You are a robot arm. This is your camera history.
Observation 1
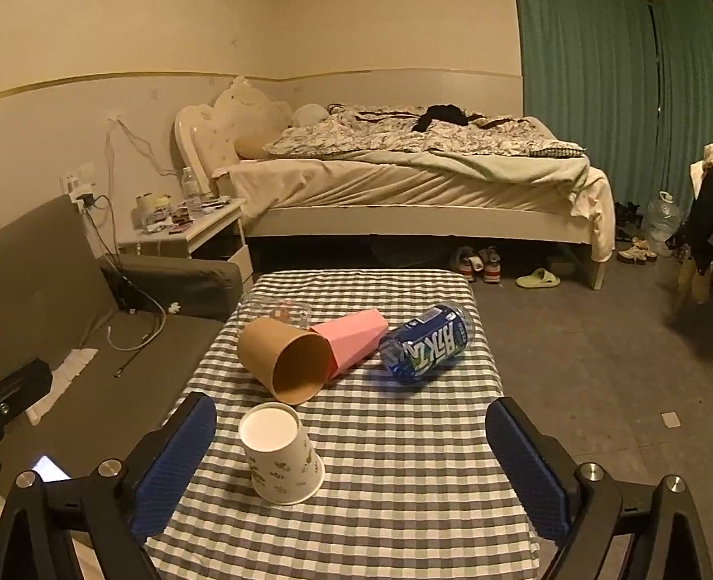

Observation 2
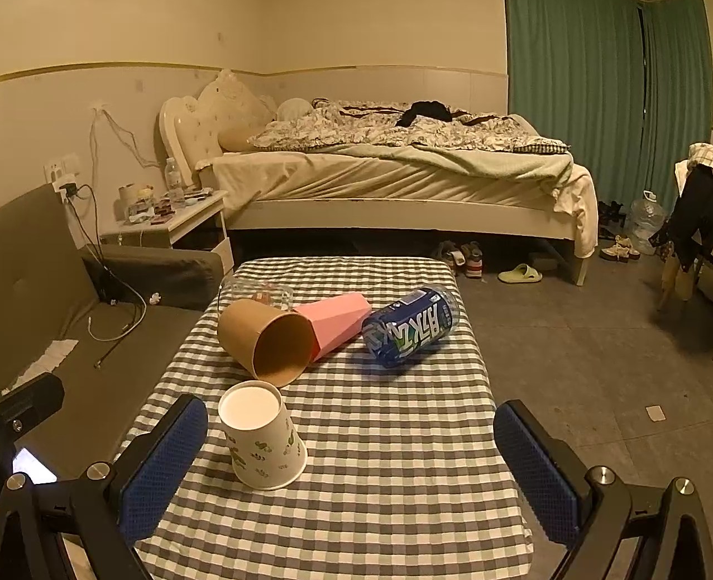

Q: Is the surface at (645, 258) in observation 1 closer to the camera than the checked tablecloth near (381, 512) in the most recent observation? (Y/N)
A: N
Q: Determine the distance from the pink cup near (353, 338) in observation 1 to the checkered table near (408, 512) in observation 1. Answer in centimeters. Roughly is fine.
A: 21
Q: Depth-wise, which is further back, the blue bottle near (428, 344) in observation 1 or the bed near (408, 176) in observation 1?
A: bed
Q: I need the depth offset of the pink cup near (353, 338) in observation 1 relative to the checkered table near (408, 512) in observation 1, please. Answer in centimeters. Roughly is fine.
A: 15
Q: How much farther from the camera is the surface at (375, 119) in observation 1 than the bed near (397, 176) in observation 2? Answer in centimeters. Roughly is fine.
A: 64
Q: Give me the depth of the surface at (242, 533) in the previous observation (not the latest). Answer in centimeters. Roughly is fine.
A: 24
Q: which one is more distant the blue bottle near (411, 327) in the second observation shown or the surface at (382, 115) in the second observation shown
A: surface at (382, 115) in the second observation shown
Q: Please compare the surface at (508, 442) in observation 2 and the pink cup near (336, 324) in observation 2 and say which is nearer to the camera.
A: surface at (508, 442) in observation 2
